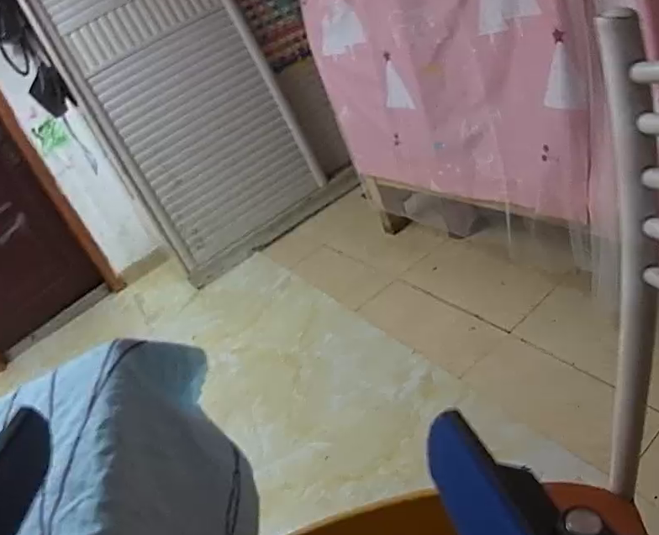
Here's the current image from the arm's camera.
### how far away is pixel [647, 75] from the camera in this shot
From where the picture was taken, pixel [647, 75] is about 25.8cm away.

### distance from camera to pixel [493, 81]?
In camera coordinates, pixel [493, 81] has a depth of 116.5cm.

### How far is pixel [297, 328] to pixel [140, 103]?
From pixel [297, 328] to pixel [140, 103] it is 110.0cm.

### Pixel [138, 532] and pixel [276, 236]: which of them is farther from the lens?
As for pixel [138, 532] and pixel [276, 236], the farther away is pixel [276, 236].

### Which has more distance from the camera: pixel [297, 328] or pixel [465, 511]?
Of pixel [465, 511] and pixel [297, 328], the one with the larger depth is pixel [297, 328].

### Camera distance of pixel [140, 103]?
Relative to the camera, pixel [140, 103] sits at a depth of 191.1cm.

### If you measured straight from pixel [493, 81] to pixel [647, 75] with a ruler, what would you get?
Pixel [493, 81] and pixel [647, 75] are 98.8cm apart.

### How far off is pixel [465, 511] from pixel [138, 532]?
Measured in 3D, the distance from pixel [138, 532] to pixel [465, 511] is 21.7cm.

